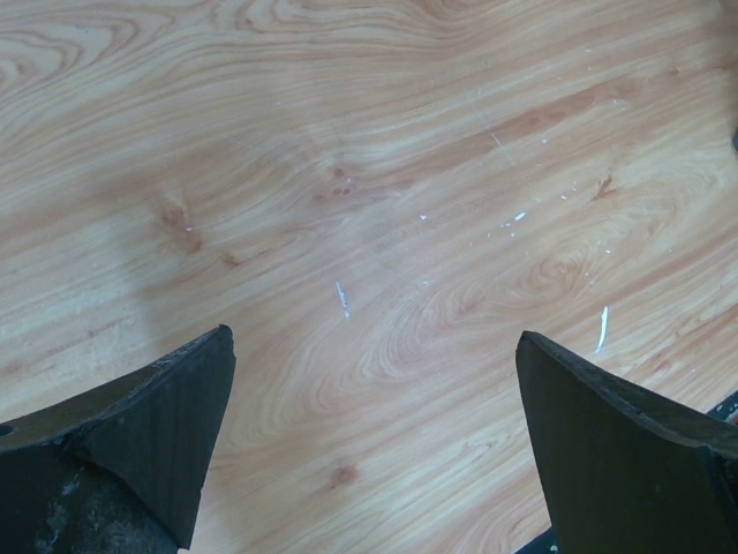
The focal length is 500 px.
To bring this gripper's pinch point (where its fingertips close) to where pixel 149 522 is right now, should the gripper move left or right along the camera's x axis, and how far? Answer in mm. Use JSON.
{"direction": "left", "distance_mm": 44}

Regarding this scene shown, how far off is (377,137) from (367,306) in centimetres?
9.9

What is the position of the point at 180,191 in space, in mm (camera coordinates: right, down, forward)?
(-98, -45, 261)

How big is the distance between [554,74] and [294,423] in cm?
28.0

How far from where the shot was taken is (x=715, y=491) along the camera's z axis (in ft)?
0.203

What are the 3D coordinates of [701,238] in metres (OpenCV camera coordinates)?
(0.262, -0.031, 0.384)

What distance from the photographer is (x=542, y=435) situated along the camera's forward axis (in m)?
0.124

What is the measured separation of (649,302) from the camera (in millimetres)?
368

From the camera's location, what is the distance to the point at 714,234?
0.389 metres

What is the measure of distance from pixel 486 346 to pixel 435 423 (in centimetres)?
5.9

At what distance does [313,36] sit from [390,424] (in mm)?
230

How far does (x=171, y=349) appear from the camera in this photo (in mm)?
262

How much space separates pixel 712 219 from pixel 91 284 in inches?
17.13

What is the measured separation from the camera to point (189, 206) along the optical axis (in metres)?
0.262

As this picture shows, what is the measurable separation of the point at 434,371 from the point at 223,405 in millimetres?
190

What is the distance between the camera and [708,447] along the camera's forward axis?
0.068m

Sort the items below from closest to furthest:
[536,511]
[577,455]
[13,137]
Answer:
1. [577,455]
2. [13,137]
3. [536,511]

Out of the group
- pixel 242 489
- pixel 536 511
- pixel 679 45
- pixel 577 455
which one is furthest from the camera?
pixel 679 45

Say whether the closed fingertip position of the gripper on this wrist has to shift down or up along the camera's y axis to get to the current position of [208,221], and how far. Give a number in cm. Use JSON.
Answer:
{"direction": "up", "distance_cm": 4.8}

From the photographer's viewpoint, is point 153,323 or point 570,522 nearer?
point 570,522

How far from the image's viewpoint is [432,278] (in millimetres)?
309

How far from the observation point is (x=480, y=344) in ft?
1.057

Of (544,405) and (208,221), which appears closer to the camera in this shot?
(544,405)

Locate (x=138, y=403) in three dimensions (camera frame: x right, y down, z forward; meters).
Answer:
(-0.042, 0.023, 0.091)

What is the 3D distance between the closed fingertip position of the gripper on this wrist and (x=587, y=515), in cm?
7.2

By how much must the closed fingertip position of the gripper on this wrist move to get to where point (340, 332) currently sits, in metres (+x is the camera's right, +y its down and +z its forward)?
(-0.018, 0.014, 0.142)
